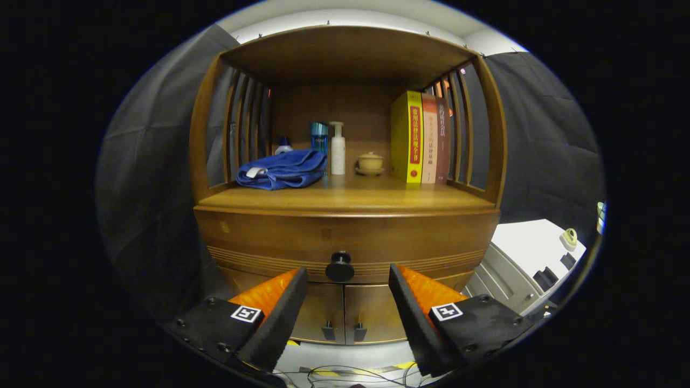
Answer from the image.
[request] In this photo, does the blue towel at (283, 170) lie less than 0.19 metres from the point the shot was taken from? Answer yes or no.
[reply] No.
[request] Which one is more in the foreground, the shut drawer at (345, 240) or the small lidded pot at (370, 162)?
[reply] The shut drawer.
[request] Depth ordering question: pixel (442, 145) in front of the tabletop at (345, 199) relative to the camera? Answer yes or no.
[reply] No.
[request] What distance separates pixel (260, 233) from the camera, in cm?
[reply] Roughly 24.6 centimetres.
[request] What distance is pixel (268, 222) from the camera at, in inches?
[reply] Roughly 9.4 inches.
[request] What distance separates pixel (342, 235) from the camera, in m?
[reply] Roughly 0.246 metres.
